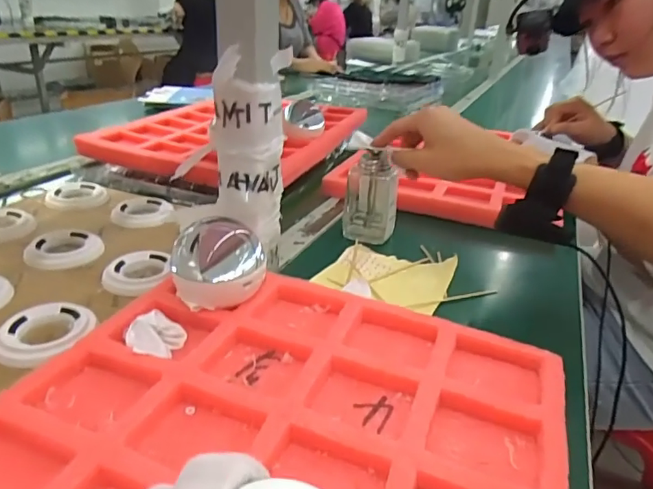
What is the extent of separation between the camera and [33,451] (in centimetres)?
28.9

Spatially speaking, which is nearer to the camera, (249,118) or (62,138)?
(249,118)

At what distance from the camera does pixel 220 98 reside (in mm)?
413

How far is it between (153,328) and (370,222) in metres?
0.311

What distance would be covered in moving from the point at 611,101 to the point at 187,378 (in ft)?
2.628

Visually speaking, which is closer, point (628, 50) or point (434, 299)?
point (434, 299)

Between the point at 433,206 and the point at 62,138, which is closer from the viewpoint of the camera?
the point at 433,206

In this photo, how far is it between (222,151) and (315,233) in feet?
0.690

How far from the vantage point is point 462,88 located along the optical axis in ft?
7.223

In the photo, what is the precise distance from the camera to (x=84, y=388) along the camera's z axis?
0.330 metres

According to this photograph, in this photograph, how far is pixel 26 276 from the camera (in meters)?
0.466

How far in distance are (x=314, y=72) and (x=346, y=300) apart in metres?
1.679

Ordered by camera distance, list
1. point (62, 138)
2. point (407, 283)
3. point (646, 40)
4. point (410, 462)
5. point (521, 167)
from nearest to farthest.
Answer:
point (410, 462)
point (521, 167)
point (407, 283)
point (646, 40)
point (62, 138)

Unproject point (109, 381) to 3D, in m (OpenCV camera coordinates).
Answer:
(-0.148, 0.094, 0.341)

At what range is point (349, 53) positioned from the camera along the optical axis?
8.043 ft

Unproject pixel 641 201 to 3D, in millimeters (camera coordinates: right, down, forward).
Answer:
(273, -37, 422)

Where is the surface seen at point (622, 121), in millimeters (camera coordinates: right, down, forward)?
(502, -209, 825)

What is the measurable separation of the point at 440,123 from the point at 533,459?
321 mm

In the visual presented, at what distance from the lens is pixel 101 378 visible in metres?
0.344

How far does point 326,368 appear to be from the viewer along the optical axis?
0.348 m

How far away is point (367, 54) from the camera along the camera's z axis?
8.362 ft

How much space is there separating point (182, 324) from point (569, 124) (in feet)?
2.334

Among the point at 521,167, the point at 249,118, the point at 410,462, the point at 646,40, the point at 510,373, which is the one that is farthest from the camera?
the point at 646,40
